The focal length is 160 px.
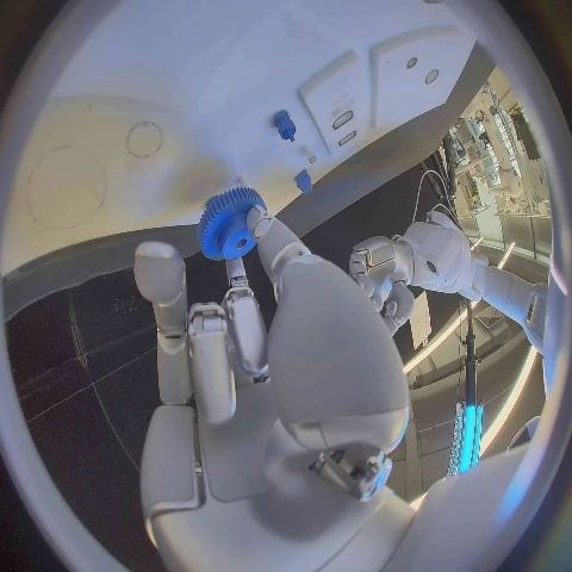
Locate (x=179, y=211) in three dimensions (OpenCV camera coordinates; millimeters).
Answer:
(-106, -62, 142)

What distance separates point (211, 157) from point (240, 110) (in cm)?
4.1

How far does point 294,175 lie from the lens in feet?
0.673

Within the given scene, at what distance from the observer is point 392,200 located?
0.535 metres

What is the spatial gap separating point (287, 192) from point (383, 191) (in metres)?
0.540

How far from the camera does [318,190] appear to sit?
0.298 m

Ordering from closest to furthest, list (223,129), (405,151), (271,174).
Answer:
1. (223,129)
2. (271,174)
3. (405,151)

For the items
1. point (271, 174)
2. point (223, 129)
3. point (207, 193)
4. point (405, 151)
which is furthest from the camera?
point (405, 151)

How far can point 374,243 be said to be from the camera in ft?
0.630

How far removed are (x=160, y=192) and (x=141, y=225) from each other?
42mm

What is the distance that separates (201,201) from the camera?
152 mm

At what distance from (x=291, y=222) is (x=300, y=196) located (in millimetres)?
139

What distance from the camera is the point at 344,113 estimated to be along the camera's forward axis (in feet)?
0.368

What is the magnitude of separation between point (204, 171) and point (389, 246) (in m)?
0.228

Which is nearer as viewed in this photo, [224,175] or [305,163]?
[224,175]

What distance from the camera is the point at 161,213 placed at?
12.6 cm

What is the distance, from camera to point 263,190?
20.2 cm

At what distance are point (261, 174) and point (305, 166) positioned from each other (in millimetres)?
67

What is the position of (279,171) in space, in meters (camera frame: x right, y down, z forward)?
(-0.002, -0.113, 0.178)

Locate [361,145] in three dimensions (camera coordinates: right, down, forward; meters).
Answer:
(0.123, -0.170, 0.191)

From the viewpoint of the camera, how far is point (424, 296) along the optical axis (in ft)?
3.003

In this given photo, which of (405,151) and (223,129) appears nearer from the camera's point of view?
(223,129)
